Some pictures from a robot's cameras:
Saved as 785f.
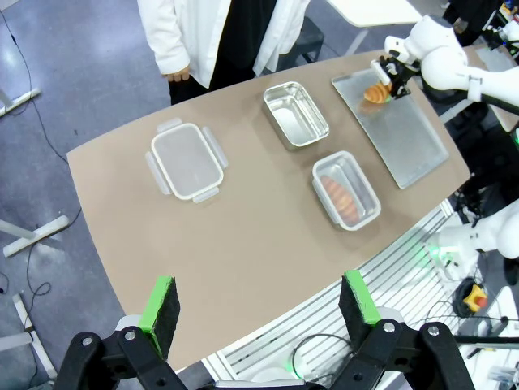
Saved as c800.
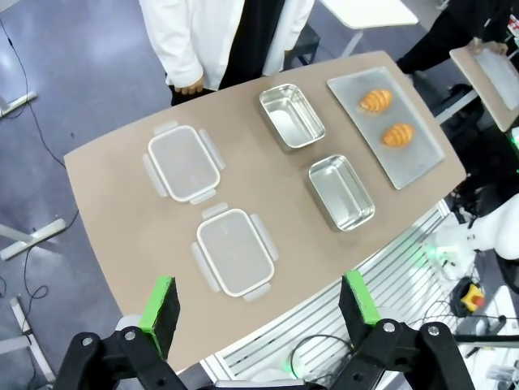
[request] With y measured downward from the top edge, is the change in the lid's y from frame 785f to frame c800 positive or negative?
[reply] positive
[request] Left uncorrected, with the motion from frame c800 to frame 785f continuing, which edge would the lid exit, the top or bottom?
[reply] top
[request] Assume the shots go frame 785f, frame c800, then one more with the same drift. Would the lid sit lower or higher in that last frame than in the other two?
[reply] lower
